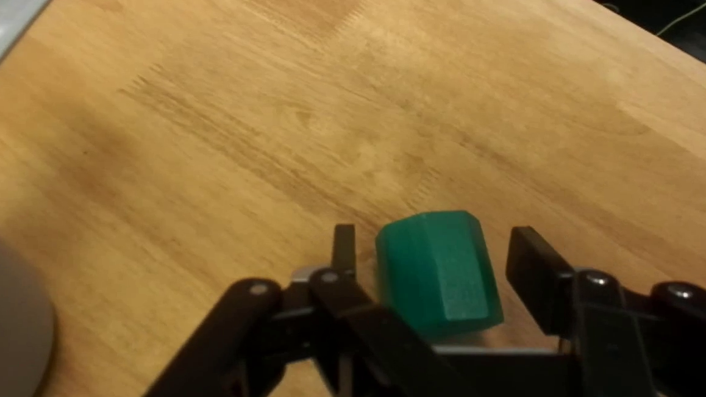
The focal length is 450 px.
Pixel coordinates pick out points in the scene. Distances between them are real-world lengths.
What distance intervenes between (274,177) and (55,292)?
8.9cm

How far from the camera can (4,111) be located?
18.2 centimetres

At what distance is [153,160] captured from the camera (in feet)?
0.60

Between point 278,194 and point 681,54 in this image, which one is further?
point 681,54

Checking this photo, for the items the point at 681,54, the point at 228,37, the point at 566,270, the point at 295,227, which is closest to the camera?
the point at 566,270

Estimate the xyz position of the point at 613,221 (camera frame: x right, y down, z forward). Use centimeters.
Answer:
(12.1, 1.0, 20.8)

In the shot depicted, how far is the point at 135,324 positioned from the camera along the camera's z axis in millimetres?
157

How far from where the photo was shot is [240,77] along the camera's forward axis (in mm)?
208

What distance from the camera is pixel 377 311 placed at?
0.10 meters

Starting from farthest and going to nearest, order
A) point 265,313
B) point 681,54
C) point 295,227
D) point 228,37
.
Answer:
1. point 681,54
2. point 228,37
3. point 295,227
4. point 265,313

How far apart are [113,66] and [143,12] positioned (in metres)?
0.03

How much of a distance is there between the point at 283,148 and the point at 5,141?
0.11 meters

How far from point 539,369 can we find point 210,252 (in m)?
0.12

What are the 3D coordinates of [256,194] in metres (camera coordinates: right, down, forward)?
(-0.040, -0.002, 0.185)

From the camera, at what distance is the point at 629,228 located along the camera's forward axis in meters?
0.21

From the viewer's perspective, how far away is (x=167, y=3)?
0.22m

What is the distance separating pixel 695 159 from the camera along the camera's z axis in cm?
23.2

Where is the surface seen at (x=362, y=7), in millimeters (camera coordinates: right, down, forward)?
(5, -103, 240)

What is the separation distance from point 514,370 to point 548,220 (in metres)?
0.13

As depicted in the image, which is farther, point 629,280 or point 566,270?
point 629,280

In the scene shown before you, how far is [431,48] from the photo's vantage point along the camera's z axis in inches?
9.25

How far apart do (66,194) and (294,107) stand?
9.9 cm

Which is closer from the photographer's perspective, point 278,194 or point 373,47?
point 278,194
